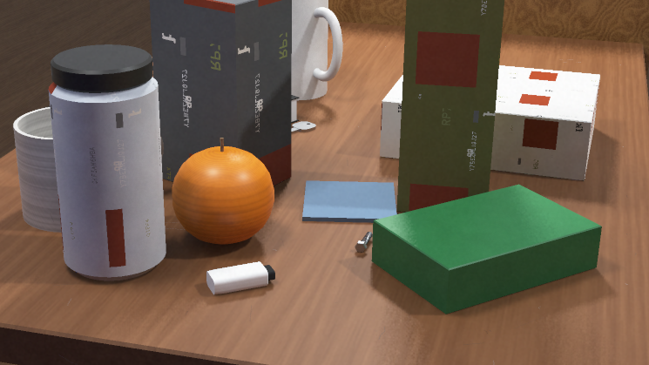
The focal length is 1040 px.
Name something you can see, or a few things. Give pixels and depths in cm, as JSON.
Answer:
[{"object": "box", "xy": [223, 70], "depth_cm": 80.9}, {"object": "tile", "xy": [348, 201], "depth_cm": 84.3}, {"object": "plug", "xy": [239, 277], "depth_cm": 70.4}]

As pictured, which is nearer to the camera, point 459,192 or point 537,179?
point 459,192

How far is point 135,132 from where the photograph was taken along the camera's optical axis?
2.235 feet

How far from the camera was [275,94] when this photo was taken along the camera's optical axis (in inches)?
33.45

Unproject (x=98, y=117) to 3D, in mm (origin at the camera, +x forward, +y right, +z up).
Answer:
(667, -145, 42)

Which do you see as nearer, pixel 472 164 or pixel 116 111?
pixel 116 111

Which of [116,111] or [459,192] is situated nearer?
[116,111]

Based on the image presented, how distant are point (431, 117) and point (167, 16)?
22.4 cm

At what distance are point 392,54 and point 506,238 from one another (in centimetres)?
58.1

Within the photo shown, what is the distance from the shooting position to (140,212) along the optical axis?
704 millimetres

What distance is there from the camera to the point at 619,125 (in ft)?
3.39

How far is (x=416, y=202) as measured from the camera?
0.83 m

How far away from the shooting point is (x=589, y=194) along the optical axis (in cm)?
87.3

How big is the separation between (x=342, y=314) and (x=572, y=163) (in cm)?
30.9

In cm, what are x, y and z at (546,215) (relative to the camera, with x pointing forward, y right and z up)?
(75.0, 15.9, -2.4)

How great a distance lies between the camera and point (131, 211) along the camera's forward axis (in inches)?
27.52

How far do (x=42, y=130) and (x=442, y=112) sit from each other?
0.32 meters

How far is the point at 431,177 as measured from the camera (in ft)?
2.68
